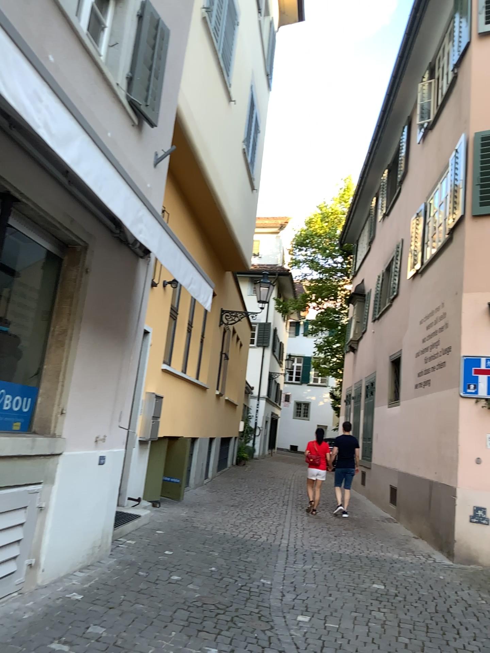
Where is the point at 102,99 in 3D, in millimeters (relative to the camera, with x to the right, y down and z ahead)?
(-1129, -1750, 4316)

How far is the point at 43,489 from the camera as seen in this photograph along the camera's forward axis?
394 cm

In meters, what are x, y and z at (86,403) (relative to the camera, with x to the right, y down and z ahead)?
(-1.32, 0.70, 4.57)

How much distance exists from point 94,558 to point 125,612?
3.95ft

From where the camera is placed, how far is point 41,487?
12.8ft

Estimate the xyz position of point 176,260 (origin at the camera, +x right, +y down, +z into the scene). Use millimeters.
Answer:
(-489, -427, 3908)

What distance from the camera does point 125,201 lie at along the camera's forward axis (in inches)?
117

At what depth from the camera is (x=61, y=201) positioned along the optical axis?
4.07 meters

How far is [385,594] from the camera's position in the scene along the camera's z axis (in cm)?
497

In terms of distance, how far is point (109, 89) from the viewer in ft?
14.8

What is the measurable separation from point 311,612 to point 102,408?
2431 millimetres

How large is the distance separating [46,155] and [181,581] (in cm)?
353

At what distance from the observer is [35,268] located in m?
4.67

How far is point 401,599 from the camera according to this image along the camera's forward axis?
16.0 ft

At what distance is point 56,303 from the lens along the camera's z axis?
14.2 ft
